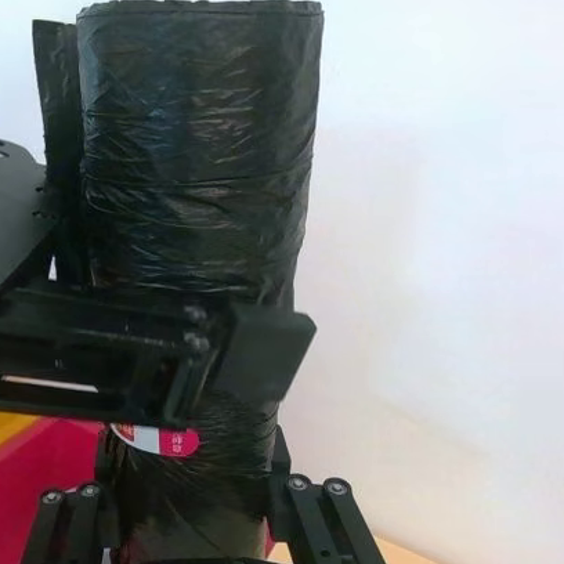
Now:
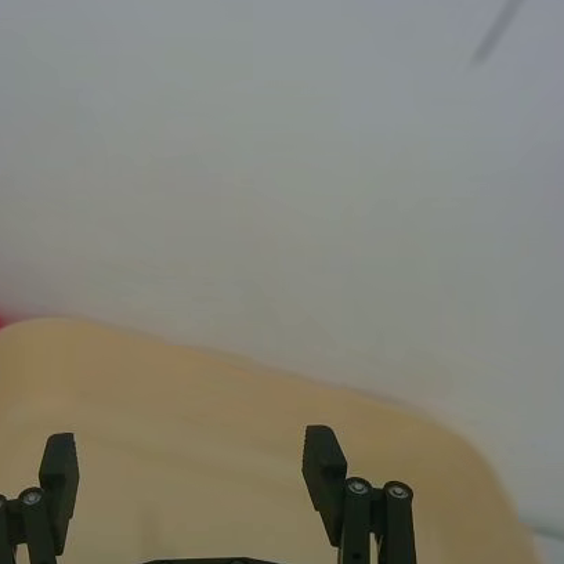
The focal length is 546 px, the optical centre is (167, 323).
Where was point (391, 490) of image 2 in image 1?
on the gripper
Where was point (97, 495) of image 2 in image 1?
out of view
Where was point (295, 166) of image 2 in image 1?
out of view
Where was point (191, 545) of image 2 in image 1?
out of view
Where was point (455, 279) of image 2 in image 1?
out of view
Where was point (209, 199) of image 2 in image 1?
out of view
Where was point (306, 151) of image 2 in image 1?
out of view
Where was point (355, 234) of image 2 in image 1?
out of view
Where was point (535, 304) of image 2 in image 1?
out of view
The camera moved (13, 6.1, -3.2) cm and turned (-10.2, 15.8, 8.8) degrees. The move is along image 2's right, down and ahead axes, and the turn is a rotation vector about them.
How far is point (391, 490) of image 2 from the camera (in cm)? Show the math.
In image 1: it moves with the camera, so can't triangulate
Depth ≈ 14.6 cm
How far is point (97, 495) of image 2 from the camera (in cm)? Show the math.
In image 1: out of view, so can't triangulate
Depth ≈ 37.7 cm
